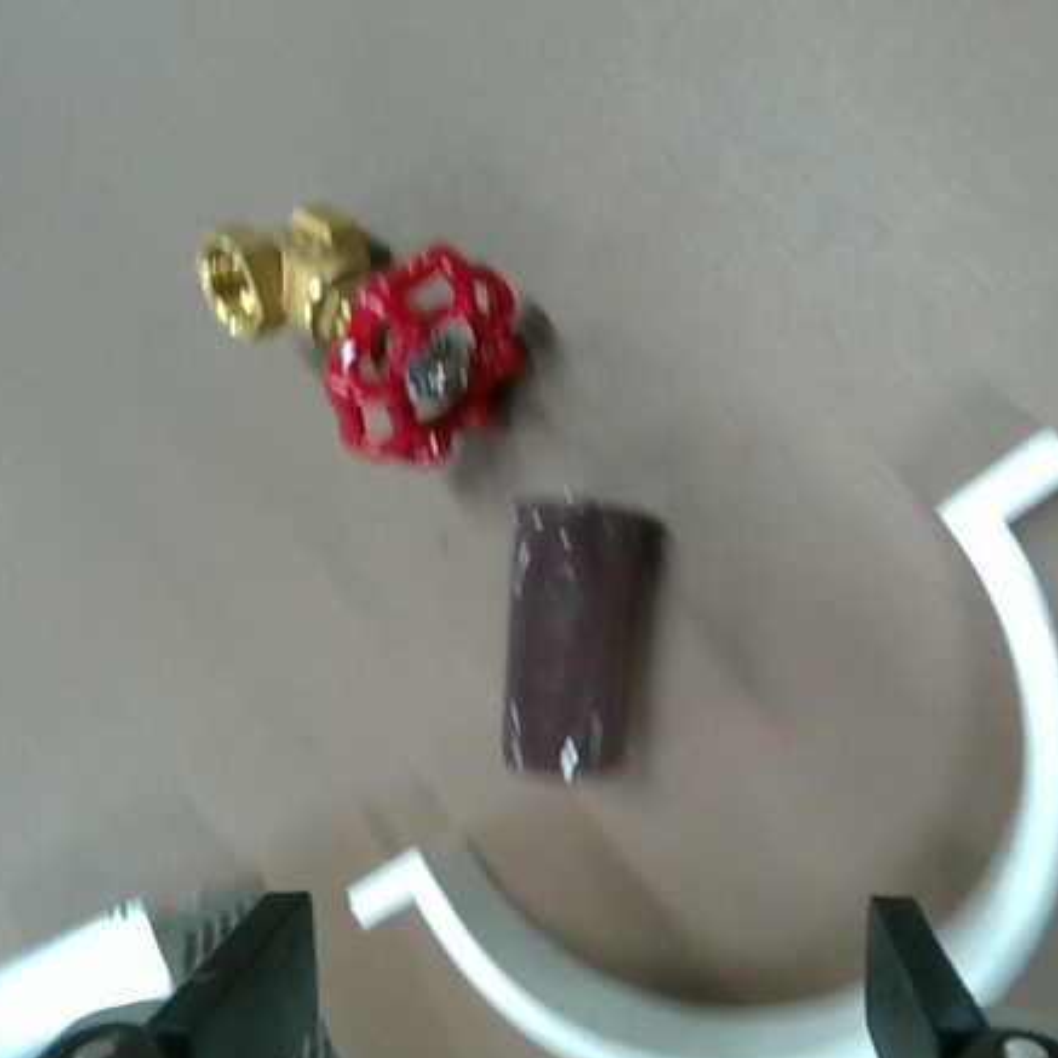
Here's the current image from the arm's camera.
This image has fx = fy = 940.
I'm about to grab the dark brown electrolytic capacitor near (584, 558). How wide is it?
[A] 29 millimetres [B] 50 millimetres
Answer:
A
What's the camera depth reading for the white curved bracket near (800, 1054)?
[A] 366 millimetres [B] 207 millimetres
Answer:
B
